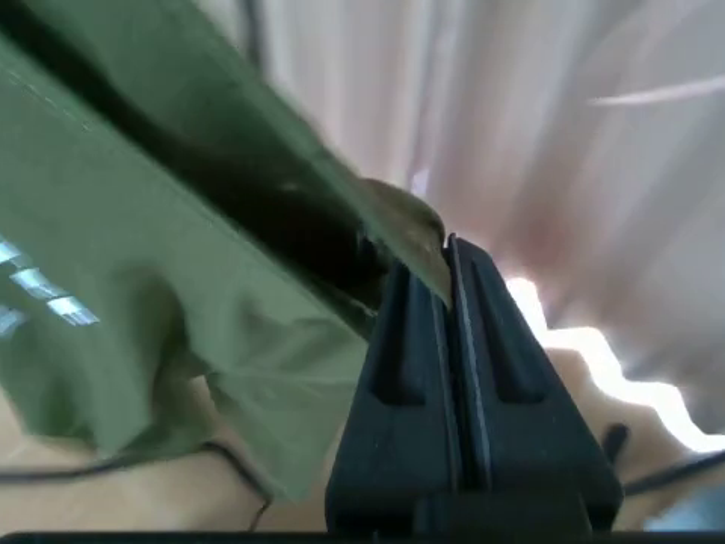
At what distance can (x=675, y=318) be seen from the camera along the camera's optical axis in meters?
0.865

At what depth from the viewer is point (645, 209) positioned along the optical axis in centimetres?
73.0

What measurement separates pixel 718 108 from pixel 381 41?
48.0 centimetres

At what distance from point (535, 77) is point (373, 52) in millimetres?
267

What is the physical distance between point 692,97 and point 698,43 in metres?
0.069

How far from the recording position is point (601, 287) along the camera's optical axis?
3.032ft

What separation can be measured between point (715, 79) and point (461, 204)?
0.487 m

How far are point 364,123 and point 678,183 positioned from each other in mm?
546

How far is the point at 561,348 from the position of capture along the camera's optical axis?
103.0 cm

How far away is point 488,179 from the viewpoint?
868 millimetres

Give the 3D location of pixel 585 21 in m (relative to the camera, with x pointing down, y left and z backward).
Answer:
(-0.305, -0.272, -0.570)

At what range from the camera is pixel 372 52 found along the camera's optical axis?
2.575 ft

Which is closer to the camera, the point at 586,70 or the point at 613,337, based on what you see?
the point at 586,70

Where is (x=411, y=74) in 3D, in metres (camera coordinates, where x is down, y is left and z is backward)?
(-0.319, -0.081, -0.784)

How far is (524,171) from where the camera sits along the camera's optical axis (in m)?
0.809

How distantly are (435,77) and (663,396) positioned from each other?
78.8 centimetres

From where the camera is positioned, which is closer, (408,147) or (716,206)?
(716,206)

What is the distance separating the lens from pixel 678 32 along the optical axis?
20.97 inches

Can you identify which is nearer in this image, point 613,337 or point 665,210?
point 665,210

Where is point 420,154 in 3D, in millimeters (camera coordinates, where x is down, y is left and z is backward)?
(-222, -112, -922)

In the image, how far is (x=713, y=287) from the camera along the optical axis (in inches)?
30.09
